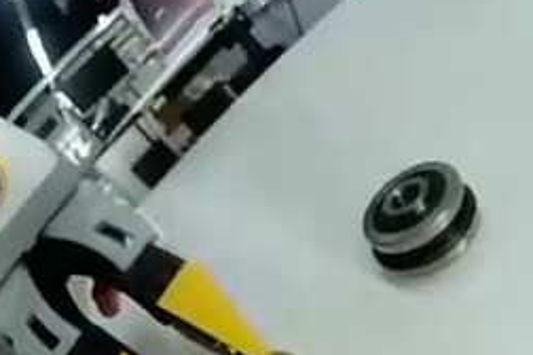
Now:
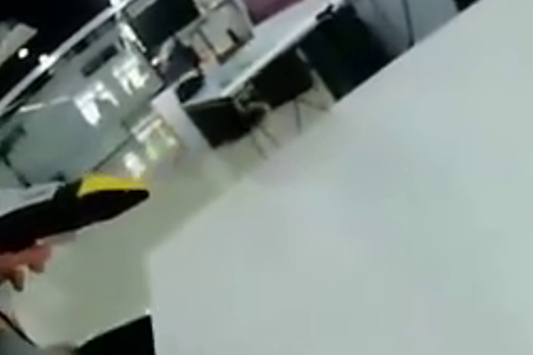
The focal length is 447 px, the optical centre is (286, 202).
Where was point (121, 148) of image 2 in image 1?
hidden
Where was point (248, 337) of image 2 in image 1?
hidden
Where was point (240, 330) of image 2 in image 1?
hidden
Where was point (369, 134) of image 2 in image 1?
[260, 110]
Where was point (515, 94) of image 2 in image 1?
[374, 38]
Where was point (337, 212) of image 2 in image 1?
[230, 170]
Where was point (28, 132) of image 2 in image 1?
out of view
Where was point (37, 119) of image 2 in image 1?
out of view
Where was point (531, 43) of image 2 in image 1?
[394, 0]
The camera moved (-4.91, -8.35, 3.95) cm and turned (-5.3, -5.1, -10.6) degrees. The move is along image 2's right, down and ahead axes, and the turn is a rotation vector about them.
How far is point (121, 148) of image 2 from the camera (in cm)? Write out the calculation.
Match in image 1: hidden, so can't triangulate
Depth: about 479.8 cm
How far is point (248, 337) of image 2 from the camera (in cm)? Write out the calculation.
Match in image 1: hidden, so can't triangulate
Depth: about 31.2 cm
